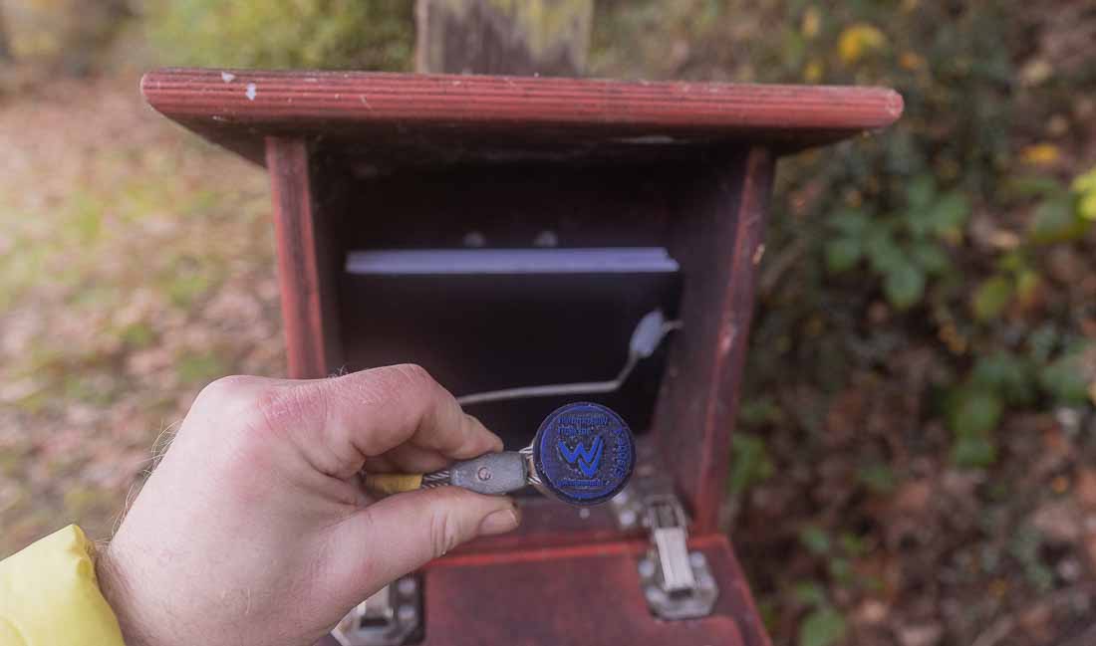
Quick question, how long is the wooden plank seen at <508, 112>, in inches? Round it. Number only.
10
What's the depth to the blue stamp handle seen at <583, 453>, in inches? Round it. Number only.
11
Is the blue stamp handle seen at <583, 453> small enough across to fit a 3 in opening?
Yes.
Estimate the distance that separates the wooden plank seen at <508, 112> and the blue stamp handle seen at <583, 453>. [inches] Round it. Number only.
5
